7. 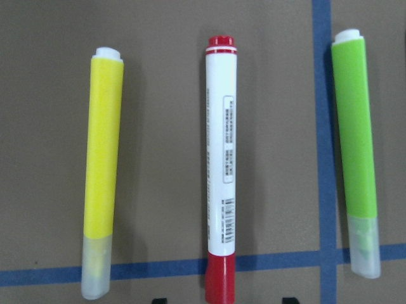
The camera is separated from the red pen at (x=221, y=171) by 14.9 cm.
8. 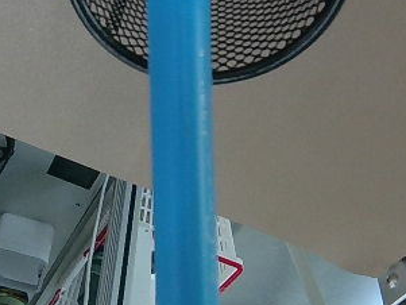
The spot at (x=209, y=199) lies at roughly 13.0 cm from the camera.
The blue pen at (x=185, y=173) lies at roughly 12.8 cm from the camera.
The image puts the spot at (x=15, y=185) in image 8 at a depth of 156.8 cm.
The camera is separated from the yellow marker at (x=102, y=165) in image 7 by 14.9 cm.
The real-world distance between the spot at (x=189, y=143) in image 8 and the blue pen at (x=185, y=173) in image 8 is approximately 0.6 cm.
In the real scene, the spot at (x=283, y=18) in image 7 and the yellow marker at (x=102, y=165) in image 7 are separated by 12.0 cm, point to point.
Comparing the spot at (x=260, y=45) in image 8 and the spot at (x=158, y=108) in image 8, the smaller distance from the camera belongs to the spot at (x=158, y=108) in image 8.
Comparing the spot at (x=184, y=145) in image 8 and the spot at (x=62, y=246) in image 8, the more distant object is the spot at (x=62, y=246) in image 8.
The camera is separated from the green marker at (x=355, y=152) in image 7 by 15.2 cm.
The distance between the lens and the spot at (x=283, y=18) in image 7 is 15.4 cm.
